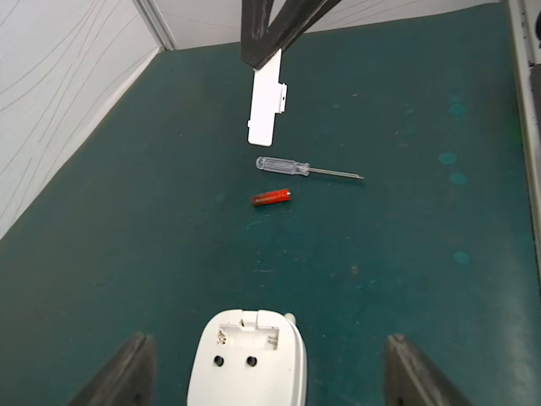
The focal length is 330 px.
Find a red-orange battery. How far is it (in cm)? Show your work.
Pixel: (271, 196)
Endpoints: (251, 202), (289, 194)
Apparent span = √((289 - 251)² + (202 - 194)²) = 39 px
Physical span ≈ 4.9 cm
Distance = focal length × physical span / apparent span = 330 × 4.9 / 39 = 41.5 cm
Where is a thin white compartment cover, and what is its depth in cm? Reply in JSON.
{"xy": [266, 109], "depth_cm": 18.4}
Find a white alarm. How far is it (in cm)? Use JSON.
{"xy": [246, 387], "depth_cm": 25.5}
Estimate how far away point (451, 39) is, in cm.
49.7
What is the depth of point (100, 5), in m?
0.700
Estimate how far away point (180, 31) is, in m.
0.758
